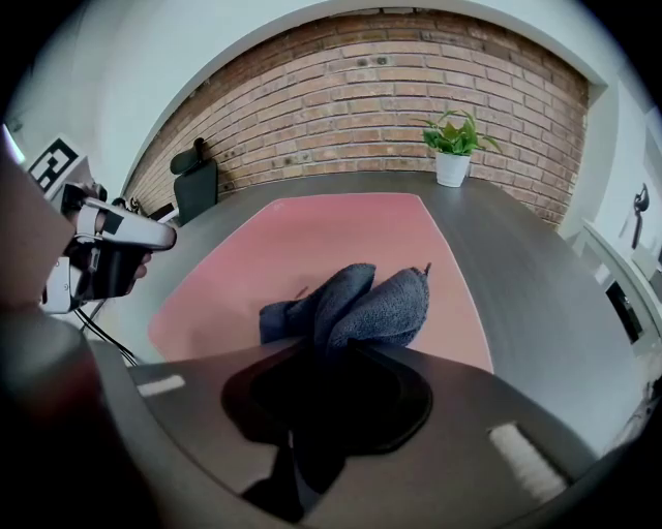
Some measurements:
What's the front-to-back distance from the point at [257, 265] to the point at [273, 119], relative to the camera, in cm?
Just about 33.0 centimetres.

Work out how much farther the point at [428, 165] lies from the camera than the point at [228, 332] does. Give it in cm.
About 37.5 centimetres further away.

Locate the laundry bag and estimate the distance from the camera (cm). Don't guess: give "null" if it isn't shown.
null

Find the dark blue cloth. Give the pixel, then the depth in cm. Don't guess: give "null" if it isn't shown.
[352, 301], 10.5 centimetres

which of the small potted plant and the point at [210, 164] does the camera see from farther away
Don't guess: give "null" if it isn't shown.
Looks like the point at [210, 164].

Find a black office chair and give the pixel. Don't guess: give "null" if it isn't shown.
[198, 177]

